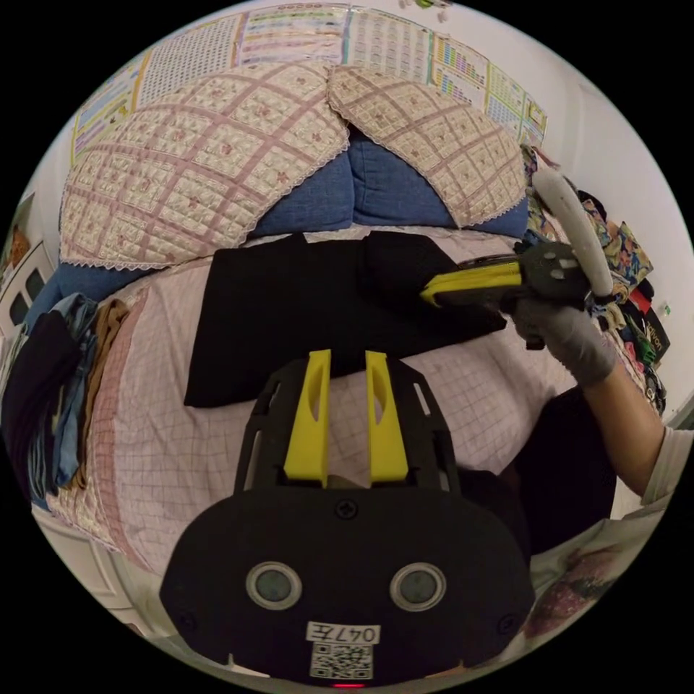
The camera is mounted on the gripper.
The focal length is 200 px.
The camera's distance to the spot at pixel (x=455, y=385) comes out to 34 centimetres.
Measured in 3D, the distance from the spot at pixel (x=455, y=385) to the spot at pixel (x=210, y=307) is 52 centimetres.
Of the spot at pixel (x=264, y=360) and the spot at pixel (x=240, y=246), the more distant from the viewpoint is the spot at pixel (x=240, y=246).
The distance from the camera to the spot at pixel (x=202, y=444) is 23 centimetres.
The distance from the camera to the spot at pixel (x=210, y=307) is 38 centimetres.
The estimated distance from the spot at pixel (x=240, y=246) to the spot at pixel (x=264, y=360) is 48 centimetres.
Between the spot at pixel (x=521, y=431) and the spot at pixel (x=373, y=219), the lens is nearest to the spot at pixel (x=521, y=431).
